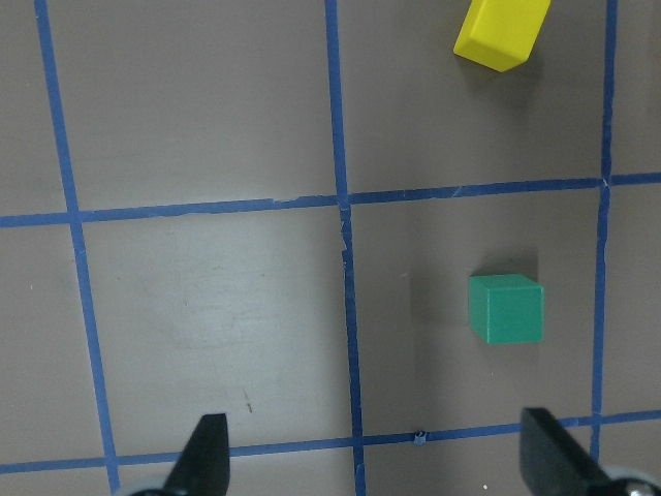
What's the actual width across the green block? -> about 65 mm
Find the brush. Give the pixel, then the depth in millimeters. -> not in frame
